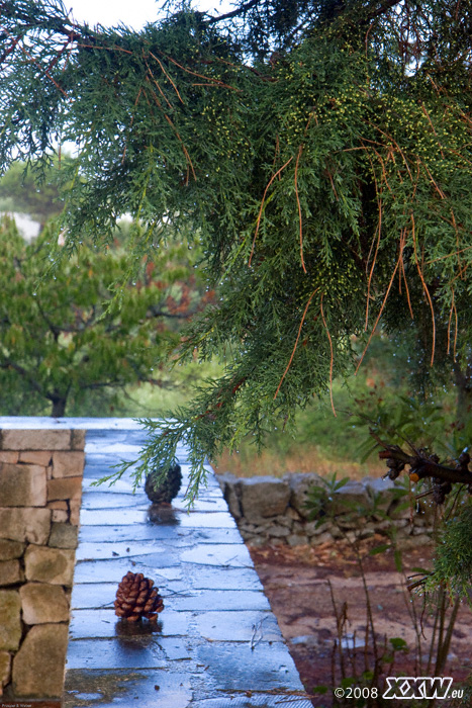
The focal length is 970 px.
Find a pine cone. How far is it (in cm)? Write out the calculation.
Location: (137, 598)
Opposite edges: (123, 576), (152, 619)
Apparent size = sqrt((152 - 123)^2 + (619 - 576)^2) = 52 px
Actual size ≈ 11.0 cm
Distance = focal length * actual size / apparent size = 970 * 11.0 / 52 = 205.2 cm
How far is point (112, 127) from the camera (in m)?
1.267
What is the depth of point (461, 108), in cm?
137.0
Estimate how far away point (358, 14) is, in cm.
135.1
